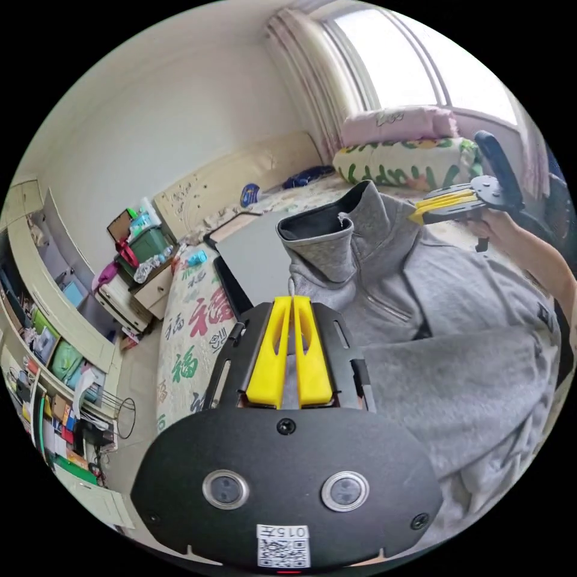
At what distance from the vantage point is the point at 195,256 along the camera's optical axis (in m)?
1.471

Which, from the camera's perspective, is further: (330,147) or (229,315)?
(330,147)

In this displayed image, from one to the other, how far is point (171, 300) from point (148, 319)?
192.5 cm

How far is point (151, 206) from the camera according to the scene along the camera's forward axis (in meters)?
1.992

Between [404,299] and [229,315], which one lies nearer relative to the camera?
[404,299]

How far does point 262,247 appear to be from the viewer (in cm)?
107.0

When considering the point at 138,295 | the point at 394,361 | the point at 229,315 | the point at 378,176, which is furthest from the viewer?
the point at 138,295

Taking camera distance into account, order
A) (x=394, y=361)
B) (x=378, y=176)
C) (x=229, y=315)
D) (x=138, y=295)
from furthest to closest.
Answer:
(x=138, y=295)
(x=378, y=176)
(x=229, y=315)
(x=394, y=361)

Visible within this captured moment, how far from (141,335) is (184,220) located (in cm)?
215.3

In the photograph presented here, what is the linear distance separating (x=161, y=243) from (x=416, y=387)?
10.125ft

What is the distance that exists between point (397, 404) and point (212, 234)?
2373 mm

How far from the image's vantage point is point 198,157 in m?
2.025

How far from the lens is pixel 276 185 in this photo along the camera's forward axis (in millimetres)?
2774

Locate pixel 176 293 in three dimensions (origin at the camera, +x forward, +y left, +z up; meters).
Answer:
(1.173, 0.910, 0.011)

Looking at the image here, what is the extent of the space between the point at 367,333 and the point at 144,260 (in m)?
2.899

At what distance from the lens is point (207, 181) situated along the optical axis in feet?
7.408

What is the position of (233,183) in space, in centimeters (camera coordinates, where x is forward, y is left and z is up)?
(245.7, 98.3, 191.8)

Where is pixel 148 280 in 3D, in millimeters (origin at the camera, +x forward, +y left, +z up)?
(1838, 1957, 184)

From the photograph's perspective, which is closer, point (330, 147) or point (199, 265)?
point (199, 265)

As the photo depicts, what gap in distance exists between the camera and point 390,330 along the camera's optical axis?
0.396m

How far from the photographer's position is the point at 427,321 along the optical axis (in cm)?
35.6

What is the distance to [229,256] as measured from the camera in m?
1.188

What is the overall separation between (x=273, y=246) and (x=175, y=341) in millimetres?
777
